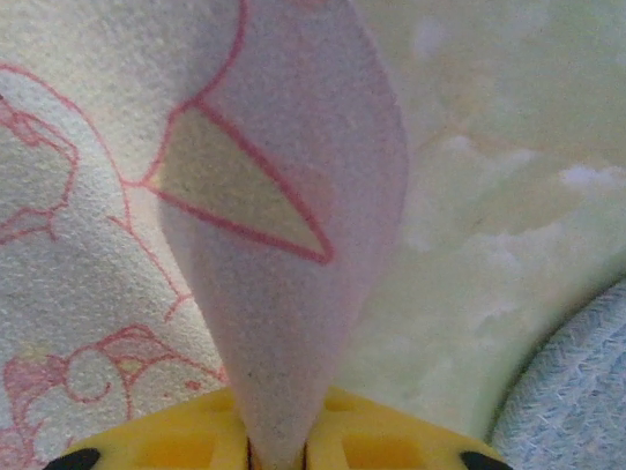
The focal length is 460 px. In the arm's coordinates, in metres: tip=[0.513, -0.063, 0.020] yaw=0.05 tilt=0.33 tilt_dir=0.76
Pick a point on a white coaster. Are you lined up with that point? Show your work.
White coaster: pixel (584, 408)
Going straight down, the gripper lands at: (277, 375)
Offset right in the image ≈ 0.082 m
Offset up in the image ≈ -0.021 m
Image right, in the arm's axes = (cos(yaw), sin(yaw)) = (cos(0.05), sin(0.05)) = (0.999, 0.050)
Image up, in the arm's axes = (-sin(yaw), cos(yaw)) = (-0.050, 0.999)
Move = offset right * image right + offset up * image up = 0.082 * (0.999, 0.050) + (-0.021) * (-0.050, 0.999) = (0.083, -0.017) m
Target = tip + move = (0.513, -0.063) + (0.083, -0.017) = (0.596, -0.080) m
Distance to move = sqrt(0.083^2 + (-0.017)^2) = 0.085 m
Lined up (within 0.02 m)? 0.085 >= 0.02, so no
